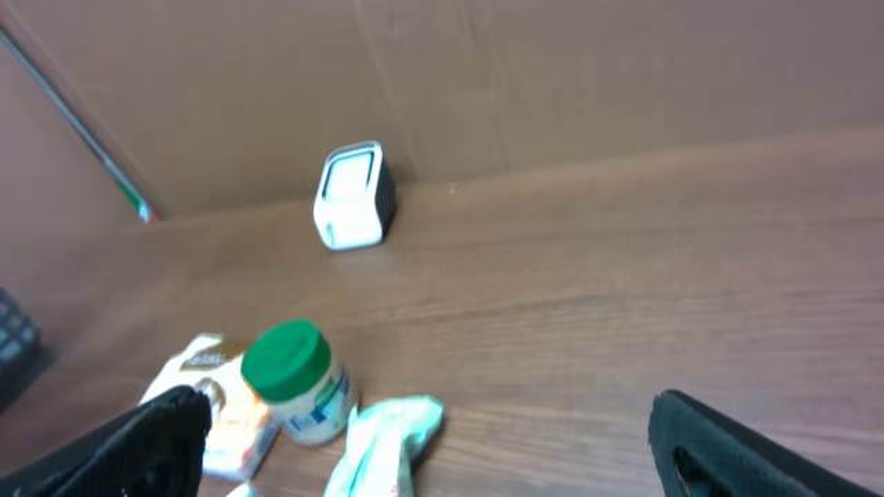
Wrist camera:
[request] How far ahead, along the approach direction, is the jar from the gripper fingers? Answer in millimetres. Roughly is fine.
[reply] 181 millimeters more.
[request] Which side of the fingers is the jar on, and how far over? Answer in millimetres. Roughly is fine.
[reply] It comes to 103 millimeters to the left.
